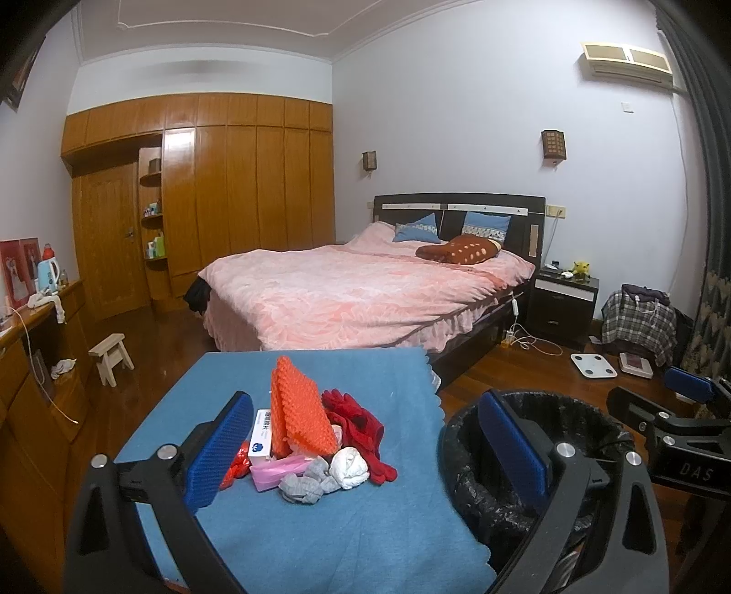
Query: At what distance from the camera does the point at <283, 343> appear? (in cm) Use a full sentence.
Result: Relative to the camera, the point at <283, 343> sits at a depth of 77 centimetres.
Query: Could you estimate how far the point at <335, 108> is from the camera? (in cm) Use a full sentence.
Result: In camera coordinates, the point at <335, 108> has a depth of 320 centimetres.
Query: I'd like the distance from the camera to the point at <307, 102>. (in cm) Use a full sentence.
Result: In camera coordinates, the point at <307, 102> has a depth of 296 centimetres.
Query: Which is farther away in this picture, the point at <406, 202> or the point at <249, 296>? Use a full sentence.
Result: Seen from the camera, of the point at <406, 202> and the point at <249, 296> the further one is the point at <406, 202>.
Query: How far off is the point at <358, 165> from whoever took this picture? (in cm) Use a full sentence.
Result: The camera depth at the point at <358, 165> is 320 centimetres.
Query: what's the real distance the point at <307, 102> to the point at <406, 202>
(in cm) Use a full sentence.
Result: The straight-line distance between the point at <307, 102> and the point at <406, 202> is 209 centimetres.
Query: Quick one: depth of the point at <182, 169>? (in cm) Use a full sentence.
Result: The point at <182, 169> has a depth from the camera of 227 centimetres.
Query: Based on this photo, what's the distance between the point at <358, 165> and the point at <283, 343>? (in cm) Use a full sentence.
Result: distance from the point at <358, 165> to the point at <283, 343> is roughly 310 centimetres
